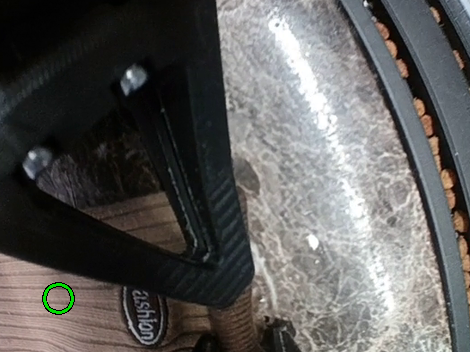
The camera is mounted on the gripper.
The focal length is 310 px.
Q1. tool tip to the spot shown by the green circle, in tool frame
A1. 7 centimeters left / 1 centimeter up / 1 centimeter forward

